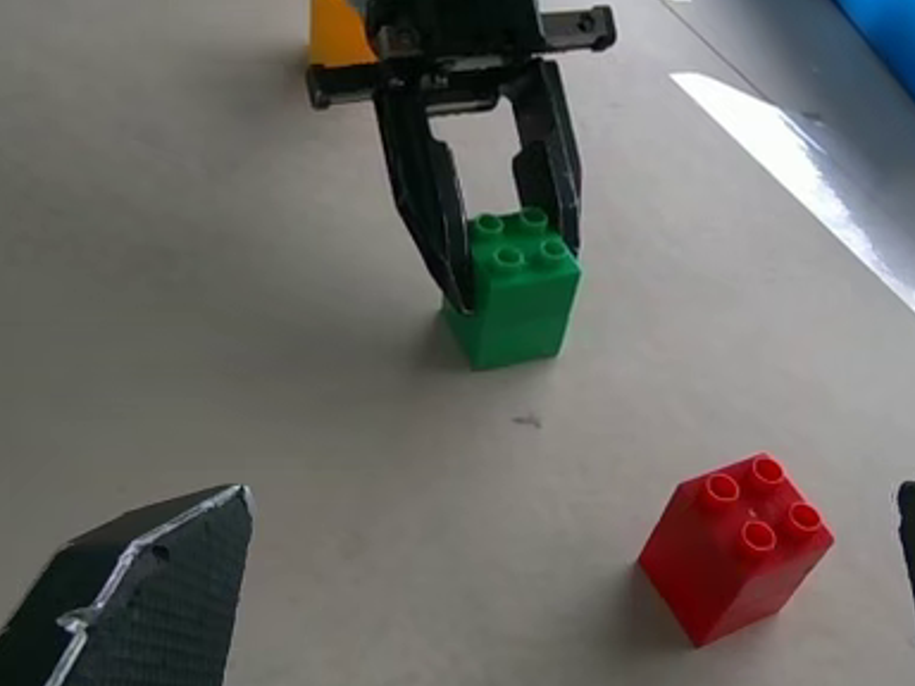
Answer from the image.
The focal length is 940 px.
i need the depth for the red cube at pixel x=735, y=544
The red cube at pixel x=735, y=544 is at a depth of 8.9 inches.
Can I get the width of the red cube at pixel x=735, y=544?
To fit around the red cube at pixel x=735, y=544, the fingers should spread 1.8 inches.
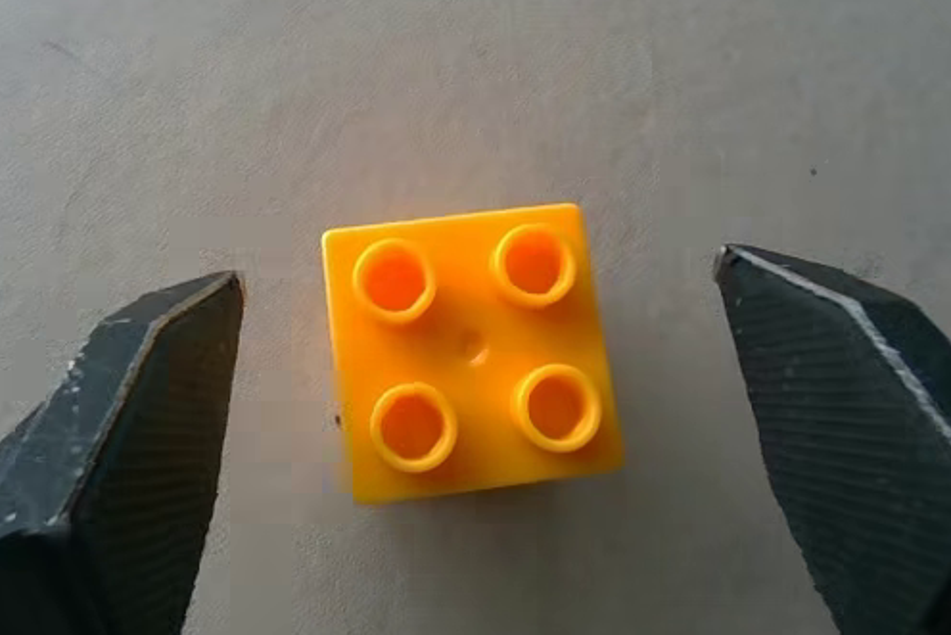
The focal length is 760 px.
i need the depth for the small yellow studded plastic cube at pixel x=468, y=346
The small yellow studded plastic cube at pixel x=468, y=346 is at a depth of 3.6 inches.
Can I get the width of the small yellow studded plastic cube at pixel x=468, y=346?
To fit around the small yellow studded plastic cube at pixel x=468, y=346, the fingers should spread 1.3 inches.
